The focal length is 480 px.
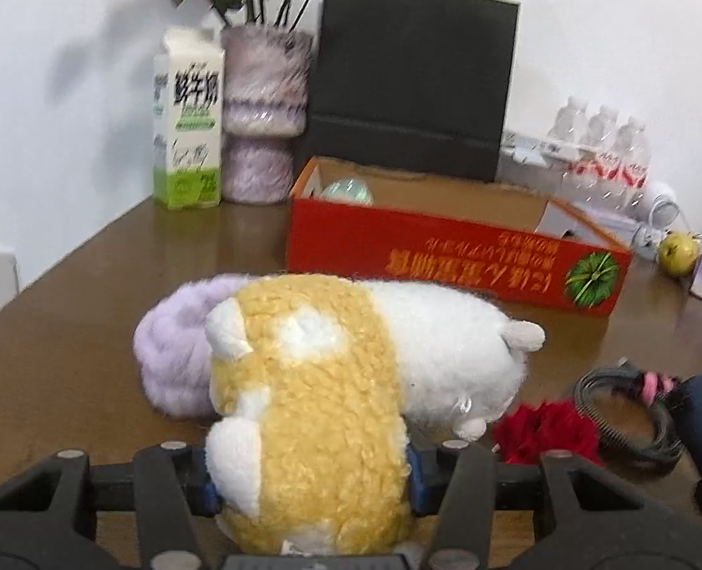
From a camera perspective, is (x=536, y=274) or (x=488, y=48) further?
(x=488, y=48)

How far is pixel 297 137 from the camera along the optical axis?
611 millimetres

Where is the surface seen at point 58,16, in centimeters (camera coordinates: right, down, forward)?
(-47.9, -46.3, 59.4)

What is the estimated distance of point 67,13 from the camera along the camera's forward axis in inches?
23.38

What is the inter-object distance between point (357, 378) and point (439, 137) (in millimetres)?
531

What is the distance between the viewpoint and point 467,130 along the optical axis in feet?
1.934

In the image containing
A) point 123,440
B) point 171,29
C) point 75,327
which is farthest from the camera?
point 171,29

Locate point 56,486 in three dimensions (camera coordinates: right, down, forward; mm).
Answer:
(-60, 41, 77)

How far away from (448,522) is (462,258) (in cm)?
34.9

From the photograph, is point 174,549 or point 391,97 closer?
point 174,549

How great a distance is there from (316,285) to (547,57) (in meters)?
0.709

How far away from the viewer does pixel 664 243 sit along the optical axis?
62.3 cm

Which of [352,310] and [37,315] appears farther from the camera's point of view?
[37,315]

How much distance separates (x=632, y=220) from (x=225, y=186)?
606 mm

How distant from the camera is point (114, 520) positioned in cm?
15.8

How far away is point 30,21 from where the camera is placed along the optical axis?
589 mm

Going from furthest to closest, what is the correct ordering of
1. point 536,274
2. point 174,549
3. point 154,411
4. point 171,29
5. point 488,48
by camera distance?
1. point 488,48
2. point 171,29
3. point 536,274
4. point 154,411
5. point 174,549

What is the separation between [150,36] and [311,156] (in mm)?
346

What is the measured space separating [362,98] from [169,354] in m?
0.473

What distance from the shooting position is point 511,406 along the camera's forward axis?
27.7cm

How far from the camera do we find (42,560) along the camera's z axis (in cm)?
4.8

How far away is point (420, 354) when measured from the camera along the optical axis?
14.8 centimetres

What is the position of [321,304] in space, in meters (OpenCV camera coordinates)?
(-0.009, 0.005, 0.137)
